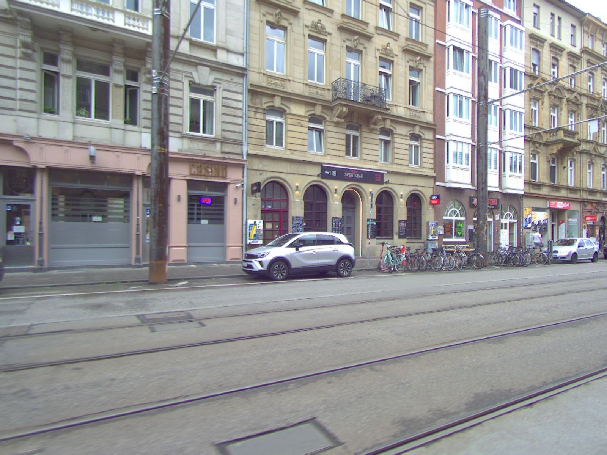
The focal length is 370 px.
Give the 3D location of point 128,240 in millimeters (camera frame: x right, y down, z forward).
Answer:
(-6735, 482, 14634)

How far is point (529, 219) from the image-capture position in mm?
26966

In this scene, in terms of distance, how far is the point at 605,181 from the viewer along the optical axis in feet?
106

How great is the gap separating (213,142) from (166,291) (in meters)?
8.93

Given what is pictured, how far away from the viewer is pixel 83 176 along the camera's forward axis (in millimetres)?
13928

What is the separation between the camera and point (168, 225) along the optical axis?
49.5 ft

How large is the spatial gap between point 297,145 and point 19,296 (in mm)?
12628

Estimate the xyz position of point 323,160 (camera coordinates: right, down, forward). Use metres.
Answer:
(1.01, -3.15, 18.45)

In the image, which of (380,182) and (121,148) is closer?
(121,148)

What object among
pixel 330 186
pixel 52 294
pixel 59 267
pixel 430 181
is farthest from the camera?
pixel 430 181

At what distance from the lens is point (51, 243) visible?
13.5m

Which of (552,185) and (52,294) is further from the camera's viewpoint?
(552,185)

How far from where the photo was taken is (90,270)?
38.8ft

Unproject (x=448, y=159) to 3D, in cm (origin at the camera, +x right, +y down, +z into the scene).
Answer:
(877, -393, 2221)

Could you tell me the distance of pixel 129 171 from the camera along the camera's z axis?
14.5 metres

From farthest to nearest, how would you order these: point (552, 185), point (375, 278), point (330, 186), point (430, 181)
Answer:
point (552, 185) → point (430, 181) → point (330, 186) → point (375, 278)

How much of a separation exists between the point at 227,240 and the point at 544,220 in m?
24.6

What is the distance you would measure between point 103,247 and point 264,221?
6.64 metres

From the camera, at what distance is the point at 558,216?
29.3 meters

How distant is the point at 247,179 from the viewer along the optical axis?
1670cm

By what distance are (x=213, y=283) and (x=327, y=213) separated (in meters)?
9.93

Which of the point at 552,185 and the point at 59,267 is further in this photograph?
the point at 552,185

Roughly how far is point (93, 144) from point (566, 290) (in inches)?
594
